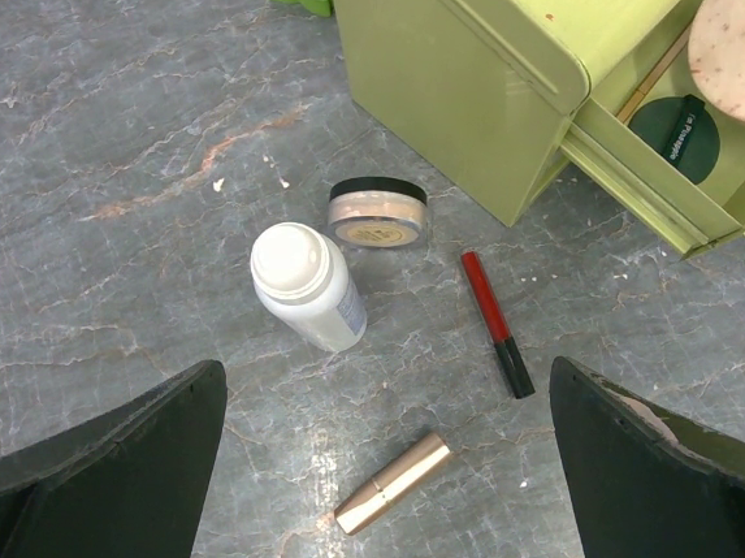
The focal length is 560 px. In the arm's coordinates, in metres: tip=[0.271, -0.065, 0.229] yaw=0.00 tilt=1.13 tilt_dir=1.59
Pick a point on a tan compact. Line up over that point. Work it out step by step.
Tan compact: pixel (377, 203)
Going straight down, the gripper lands at: (403, 415)
Gap right in the image ≈ -0.012 m
Gap up in the image ≈ 0.118 m
Image right, in the arm's axes = (cos(yaw), sin(yaw)) = (cos(0.00), sin(0.00)) = (1.000, 0.000)
Image up, in the arm's axes = (-sin(yaw), cos(yaw)) = (0.000, 1.000)
Move = gap right × image right + gap up × image up = -0.012 × (1.000, 0.000) + 0.118 × (0.000, 1.000) = (-0.012, 0.118) m
Target = tip + move = (0.271, -0.065) + (-0.012, 0.118) = (0.259, 0.053) m
Length of the move = √((-0.012)² + 0.118²) = 0.119 m
Lined up already (within 0.02 m)? 0.119 ≥ 0.02, so no
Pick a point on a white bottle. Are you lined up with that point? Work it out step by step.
White bottle: pixel (304, 288)
Going straight down, the gripper lands at: (403, 415)
Gap right in the image ≈ -0.038 m
Gap up in the image ≈ 0.046 m
Image right, in the arm's axes = (cos(yaw), sin(yaw)) = (cos(0.00), sin(0.00)) = (1.000, 0.000)
Image up, in the arm's axes = (-sin(yaw), cos(yaw)) = (0.000, 1.000)
Move = gap right × image right + gap up × image up = -0.038 × (1.000, 0.000) + 0.046 × (0.000, 1.000) = (-0.038, 0.046) m
Target = tip + move = (0.271, -0.065) + (-0.038, 0.046) = (0.233, -0.019) m
Length of the move = √((-0.038)² + 0.046²) = 0.060 m
Lined up (within 0.02 m)? 0.060 ≥ 0.02, so no
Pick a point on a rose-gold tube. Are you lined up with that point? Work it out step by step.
Rose-gold tube: pixel (419, 462)
Going straight down, the gripper lands at: (403, 415)
Gap right in the image ≈ 0.009 m
Gap up in the image ≈ -0.028 m
Image right, in the arm's axes = (cos(yaw), sin(yaw)) = (cos(0.00), sin(0.00)) = (1.000, 0.000)
Image up, in the arm's axes = (-sin(yaw), cos(yaw)) = (0.000, 1.000)
Move = gap right × image right + gap up × image up = 0.009 × (1.000, 0.000) + (-0.028) × (0.000, 1.000) = (0.009, -0.028) m
Target = tip + move = (0.271, -0.065) + (0.009, -0.028) = (0.280, -0.093) m
Length of the move = √(0.009² + (-0.028)²) = 0.029 m
Lined up (within 0.02 m)? 0.029 ≥ 0.02, so no
